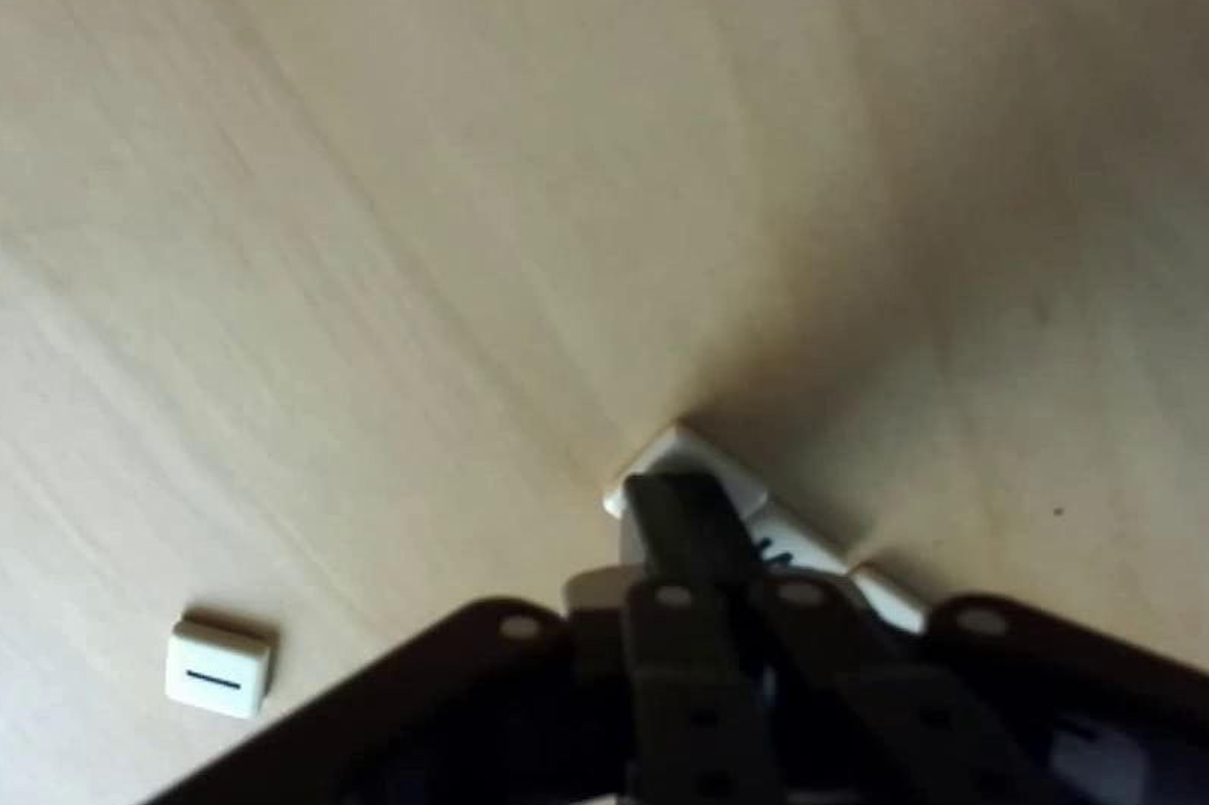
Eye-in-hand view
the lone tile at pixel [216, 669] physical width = 1.8 cm
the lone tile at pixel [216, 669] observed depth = 20.6 cm
